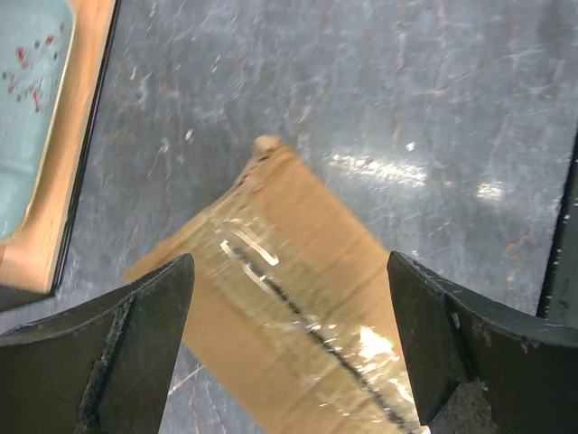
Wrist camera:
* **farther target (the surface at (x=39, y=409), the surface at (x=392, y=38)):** the surface at (x=392, y=38)
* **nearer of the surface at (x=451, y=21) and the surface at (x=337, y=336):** the surface at (x=337, y=336)
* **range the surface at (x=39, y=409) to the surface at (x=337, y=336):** 14 cm
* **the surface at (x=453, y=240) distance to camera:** 33 cm
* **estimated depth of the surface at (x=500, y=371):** 7 cm
